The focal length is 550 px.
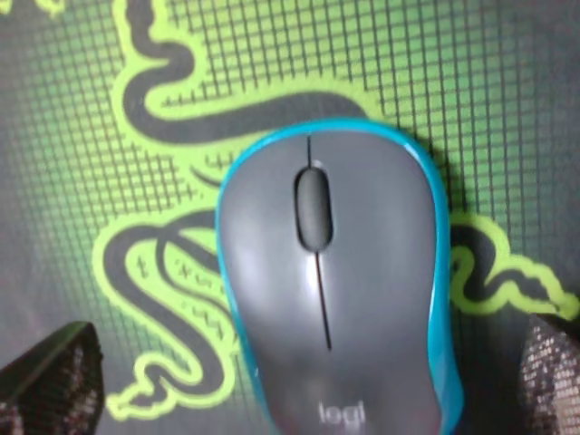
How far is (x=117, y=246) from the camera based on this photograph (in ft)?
0.551

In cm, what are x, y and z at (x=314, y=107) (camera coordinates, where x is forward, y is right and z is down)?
(14.6, 0.6, -2.9)

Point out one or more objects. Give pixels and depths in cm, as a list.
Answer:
- mouse (335, 281): 12.8 cm

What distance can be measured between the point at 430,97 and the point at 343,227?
1.68 inches

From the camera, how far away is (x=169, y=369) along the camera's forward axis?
18.0 centimetres

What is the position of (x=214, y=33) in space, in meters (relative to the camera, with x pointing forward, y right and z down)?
(0.145, -0.020, -0.048)

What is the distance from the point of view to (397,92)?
0.142 meters

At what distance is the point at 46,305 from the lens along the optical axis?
0.590 ft

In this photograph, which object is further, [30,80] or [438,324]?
[30,80]

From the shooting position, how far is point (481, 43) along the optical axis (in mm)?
136

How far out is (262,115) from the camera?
14.8 centimetres

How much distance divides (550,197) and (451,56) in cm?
4.5

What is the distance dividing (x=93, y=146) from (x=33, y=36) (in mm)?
33

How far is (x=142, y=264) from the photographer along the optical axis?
0.168 metres

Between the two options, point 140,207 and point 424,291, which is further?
point 140,207

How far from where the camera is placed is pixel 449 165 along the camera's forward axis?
145 mm

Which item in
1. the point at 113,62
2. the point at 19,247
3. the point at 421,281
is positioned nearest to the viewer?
the point at 421,281

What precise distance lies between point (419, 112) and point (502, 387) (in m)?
0.084
